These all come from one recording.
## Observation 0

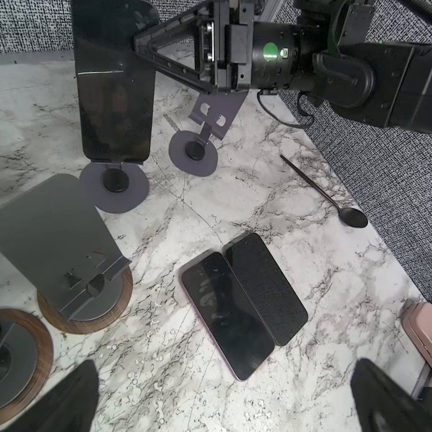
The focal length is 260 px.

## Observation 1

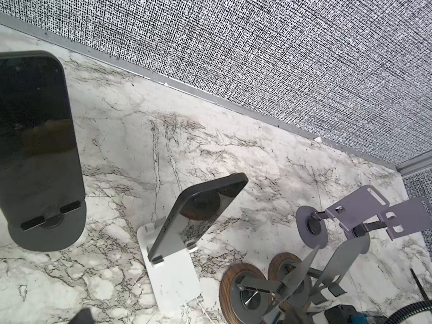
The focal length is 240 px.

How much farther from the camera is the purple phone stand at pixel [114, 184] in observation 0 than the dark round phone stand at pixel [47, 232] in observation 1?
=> 5.9 cm
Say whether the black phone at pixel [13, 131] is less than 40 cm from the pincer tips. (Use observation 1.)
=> yes
